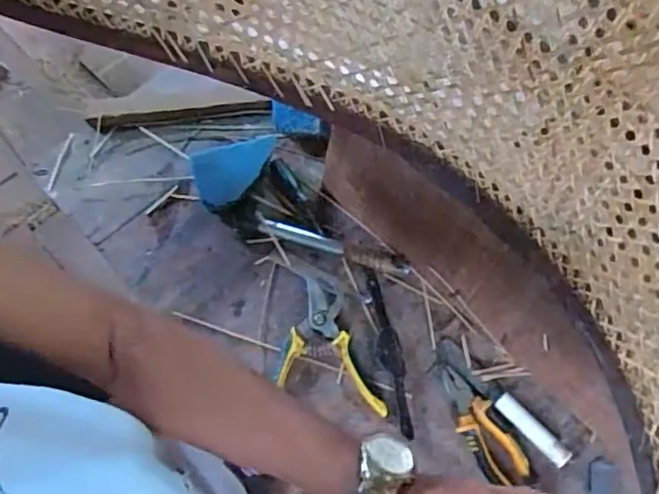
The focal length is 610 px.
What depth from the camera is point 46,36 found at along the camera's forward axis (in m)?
1.811

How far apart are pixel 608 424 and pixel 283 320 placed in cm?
39.5

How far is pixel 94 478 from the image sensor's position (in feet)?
1.148

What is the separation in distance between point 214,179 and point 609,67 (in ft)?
1.619

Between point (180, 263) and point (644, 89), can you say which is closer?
point (644, 89)

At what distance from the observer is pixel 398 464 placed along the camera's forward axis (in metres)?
0.445

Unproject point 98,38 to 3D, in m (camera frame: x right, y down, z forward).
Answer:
(-0.256, -0.231, 0.673)

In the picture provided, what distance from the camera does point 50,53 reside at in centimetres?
184.0

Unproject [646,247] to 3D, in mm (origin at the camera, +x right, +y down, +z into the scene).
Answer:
(253, 0, 480)

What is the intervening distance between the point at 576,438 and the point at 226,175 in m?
0.531

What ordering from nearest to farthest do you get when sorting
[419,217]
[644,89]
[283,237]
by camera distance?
[644,89], [419,217], [283,237]

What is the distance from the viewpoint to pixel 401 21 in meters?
0.553

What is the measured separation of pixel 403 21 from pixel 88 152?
51.9 centimetres

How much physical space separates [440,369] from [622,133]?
1.164ft

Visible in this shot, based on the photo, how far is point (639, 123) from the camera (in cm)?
45.6

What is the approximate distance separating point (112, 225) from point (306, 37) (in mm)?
386

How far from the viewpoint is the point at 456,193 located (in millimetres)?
656

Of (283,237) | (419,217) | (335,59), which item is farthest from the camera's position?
(283,237)

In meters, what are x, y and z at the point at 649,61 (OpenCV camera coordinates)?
(0.231, -0.134, 0.435)

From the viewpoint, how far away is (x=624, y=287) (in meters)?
0.510

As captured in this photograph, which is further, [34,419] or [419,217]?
[419,217]

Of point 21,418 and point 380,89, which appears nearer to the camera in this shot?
point 21,418

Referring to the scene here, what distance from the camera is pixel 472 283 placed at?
70.7 centimetres
